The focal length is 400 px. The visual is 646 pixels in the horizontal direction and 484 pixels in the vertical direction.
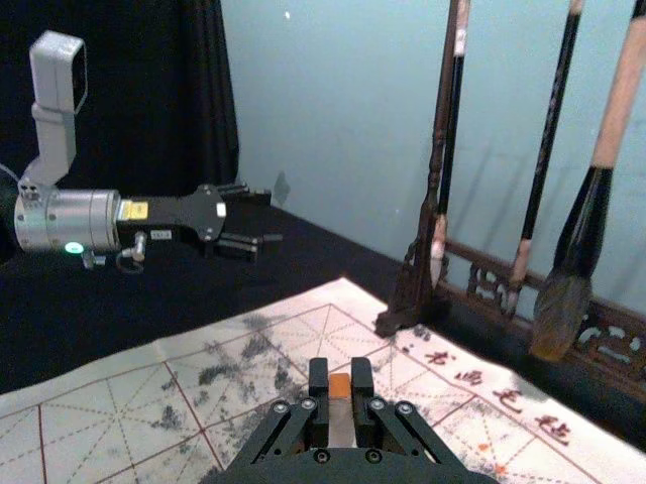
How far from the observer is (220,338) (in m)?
0.41

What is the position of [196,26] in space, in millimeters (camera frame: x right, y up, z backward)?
(-275, 478, -872)

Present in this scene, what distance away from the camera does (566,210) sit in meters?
0.40

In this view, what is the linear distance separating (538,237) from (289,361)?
293 millimetres

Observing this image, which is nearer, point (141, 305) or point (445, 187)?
point (445, 187)

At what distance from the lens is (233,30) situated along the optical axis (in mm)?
882

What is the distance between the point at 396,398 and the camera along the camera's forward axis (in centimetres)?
33.1

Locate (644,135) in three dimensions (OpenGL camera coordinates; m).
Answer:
(0.277, 0.091, -0.337)

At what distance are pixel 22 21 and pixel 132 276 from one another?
60.2 centimetres

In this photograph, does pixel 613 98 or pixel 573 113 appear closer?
pixel 613 98

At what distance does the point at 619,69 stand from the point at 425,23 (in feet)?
1.05

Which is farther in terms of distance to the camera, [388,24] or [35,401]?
[388,24]

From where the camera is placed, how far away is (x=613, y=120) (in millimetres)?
232

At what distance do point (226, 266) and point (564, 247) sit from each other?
43.6cm

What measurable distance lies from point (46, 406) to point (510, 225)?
0.48 m

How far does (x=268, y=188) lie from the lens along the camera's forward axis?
88.9cm

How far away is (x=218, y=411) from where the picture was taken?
1.034ft

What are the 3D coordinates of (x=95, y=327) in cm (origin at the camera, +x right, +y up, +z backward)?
(-24.2, -9.2, -42.5)

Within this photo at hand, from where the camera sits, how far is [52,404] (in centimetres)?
31.9

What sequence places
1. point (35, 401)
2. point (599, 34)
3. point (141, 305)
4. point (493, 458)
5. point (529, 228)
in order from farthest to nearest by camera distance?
1. point (141, 305)
2. point (599, 34)
3. point (35, 401)
4. point (529, 228)
5. point (493, 458)

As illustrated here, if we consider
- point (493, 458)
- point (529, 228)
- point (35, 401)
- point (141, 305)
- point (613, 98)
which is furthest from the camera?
point (141, 305)

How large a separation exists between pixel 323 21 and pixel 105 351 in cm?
57.0

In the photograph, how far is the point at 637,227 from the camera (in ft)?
1.16
